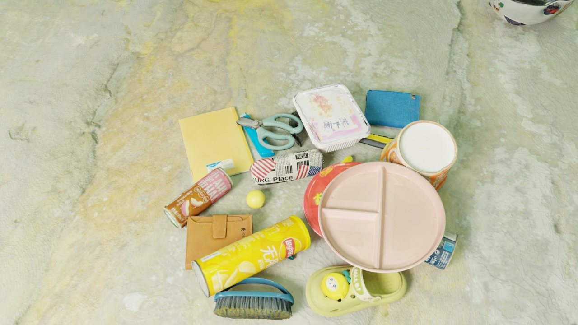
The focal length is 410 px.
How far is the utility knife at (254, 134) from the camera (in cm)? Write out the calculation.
Opposite edges: (240, 115), (269, 157)
True size across the view ≈ 12.3 cm
Size in the image = √((269 − 240)² + (157 − 115)²) = 51 px
Distance from the camera = focal length × true size / size in the image = 410 × 12.3 / 51 = 98.9 cm
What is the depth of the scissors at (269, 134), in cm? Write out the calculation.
Opposite edges: (237, 123), (298, 117)
True size across the view ≈ 14.5 cm
Size in the image = √((298 − 237)² + (123 − 117)²) = 61 px
Distance from the camera = focal length × true size / size in the image = 410 × 14.5 / 61 = 97.5 cm
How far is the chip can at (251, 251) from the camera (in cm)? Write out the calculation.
Opposite edges: (197, 281), (306, 226)
True size across the view ≈ 22.3 cm
Size in the image = √((306 − 197)² + (281 − 226)²) = 122 px
Distance from the camera = focal length × true size / size in the image = 410 × 22.3 / 122 = 74.9 cm
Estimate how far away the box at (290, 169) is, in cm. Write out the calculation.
Opposite edges: (250, 173), (323, 160)
True size across the view ≈ 16.1 cm
Size in the image = √((323 − 250)² + (173 − 160)²) = 74 px
Distance from the camera = focal length × true size / size in the image = 410 × 16.1 / 74 = 89.2 cm
